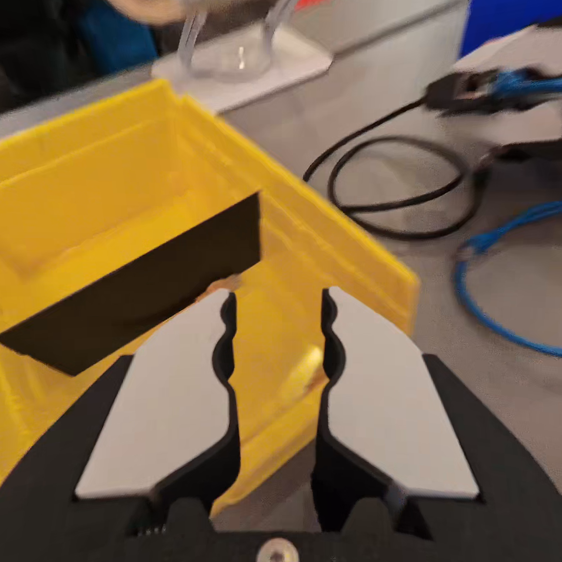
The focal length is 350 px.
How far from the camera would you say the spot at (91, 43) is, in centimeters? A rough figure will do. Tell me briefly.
Measured from the camera, the spot at (91, 43) is 183 cm away.
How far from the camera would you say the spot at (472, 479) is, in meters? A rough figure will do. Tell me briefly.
The camera sees the spot at (472, 479) at a depth of 0.06 m.
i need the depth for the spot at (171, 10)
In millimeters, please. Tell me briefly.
From where the picture was taken, the spot at (171, 10) is about 368 mm away.
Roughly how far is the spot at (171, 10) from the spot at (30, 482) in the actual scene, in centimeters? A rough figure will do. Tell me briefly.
The Euclidean distance from the spot at (171, 10) to the spot at (30, 482) measures 43 cm.
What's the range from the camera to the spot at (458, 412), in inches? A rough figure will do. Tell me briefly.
The distance from the camera to the spot at (458, 412) is 3 in.
